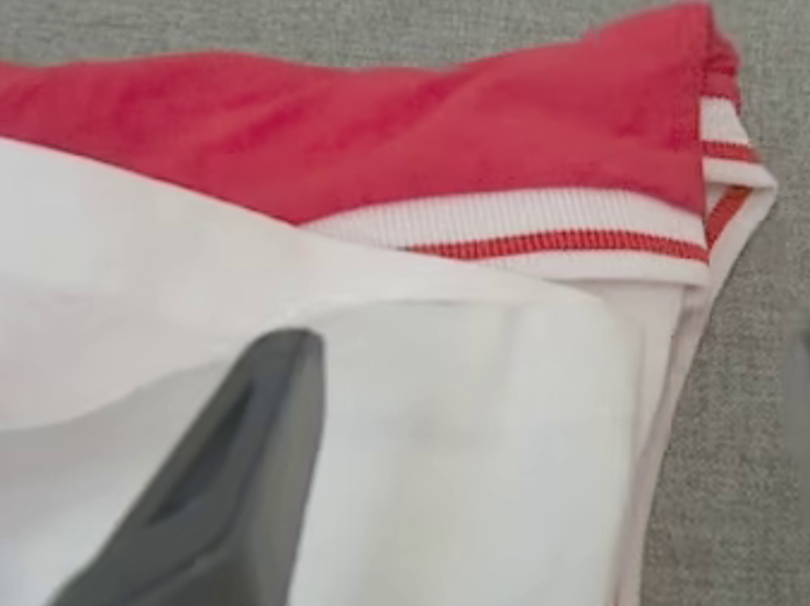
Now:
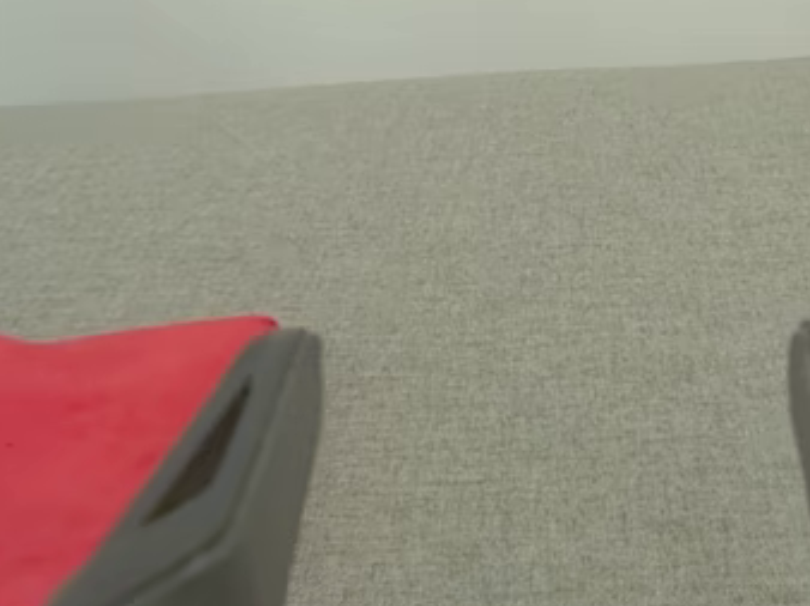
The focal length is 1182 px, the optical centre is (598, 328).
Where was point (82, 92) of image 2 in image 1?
out of view
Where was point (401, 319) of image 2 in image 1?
[269, 20]
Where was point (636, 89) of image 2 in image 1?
out of view
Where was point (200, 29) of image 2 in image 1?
out of view
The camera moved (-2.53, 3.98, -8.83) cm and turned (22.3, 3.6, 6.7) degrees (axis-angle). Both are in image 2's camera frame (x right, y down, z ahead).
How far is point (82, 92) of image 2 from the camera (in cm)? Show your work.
Match in image 1: out of view, so can't triangulate
Estimated depth ≈ 64.5 cm
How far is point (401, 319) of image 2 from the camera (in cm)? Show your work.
Match in image 1: (269, 20)
Lens distortion: small
Without the rotation = (269, 20) rotated by (-22.3, -3.6, -6.7) degrees = (187, 530)
Shift in x = 187 − 401 = -214 px
Pixels from centre = 187 − 598 = -411 px
Depth = (focal length × move right − pixels from centre × move ahead) ÷ shift = (1182 × (-2.53) − (-411) × (-8.83)) ÷ (-214) = (-2990.46 − 3629.13) ÷ (-214) = -6619.59 ÷ (-214) = 30.9 cm
